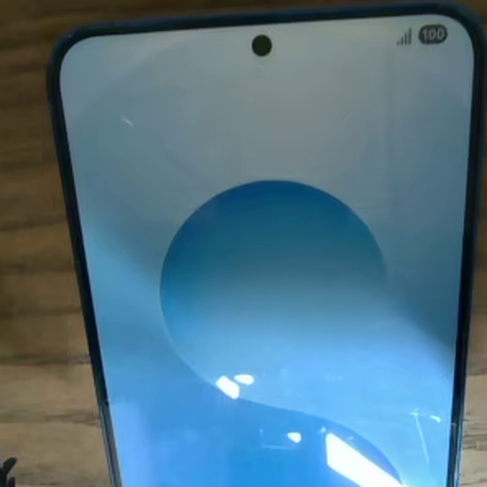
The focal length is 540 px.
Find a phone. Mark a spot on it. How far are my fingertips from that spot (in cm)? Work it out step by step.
Where the fingertips would meet: at (250, 486), depth ≈ 9.5 cm
Phone: at (269, 134), depth ≈ 9.2 cm
Ahead = object depth - fingertip depth = 9.2 - 9.5 = -0.3 cm
Right of the fingertips ≈ 0.3 cm
Down from the fingertips ≈ -6.2 cm
Total distance = √(ahead² + right² + down²) = √((-0.3)² + 0.3² + (-6.2)²) = 6.2 cm
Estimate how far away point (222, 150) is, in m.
0.093
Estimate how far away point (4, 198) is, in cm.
10.6
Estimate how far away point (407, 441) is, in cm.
11.1
